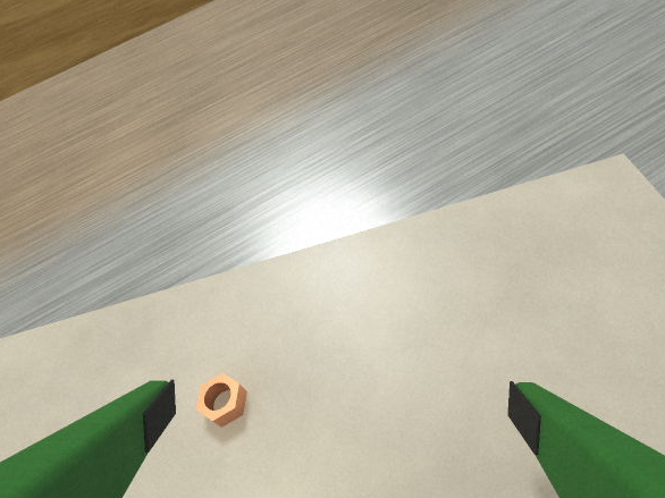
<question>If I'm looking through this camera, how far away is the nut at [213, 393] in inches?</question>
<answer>Approximately 7.4 inches.</answer>
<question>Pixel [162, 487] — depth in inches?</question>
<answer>Around 6.8 inches.</answer>
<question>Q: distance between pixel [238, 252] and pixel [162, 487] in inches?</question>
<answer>Estimated: 4.2 inches.</answer>
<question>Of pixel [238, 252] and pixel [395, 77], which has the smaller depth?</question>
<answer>The closer one is pixel [238, 252].</answer>
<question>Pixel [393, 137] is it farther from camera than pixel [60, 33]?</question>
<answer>no</answer>
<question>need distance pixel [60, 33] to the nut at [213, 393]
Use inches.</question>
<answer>The distance is about 24.3 inches.</answer>
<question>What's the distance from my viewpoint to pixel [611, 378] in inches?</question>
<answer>It's roughly 6.3 inches from the lens.</answer>
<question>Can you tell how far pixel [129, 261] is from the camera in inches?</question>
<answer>Roughly 9.9 inches from the viewpoint.</answer>
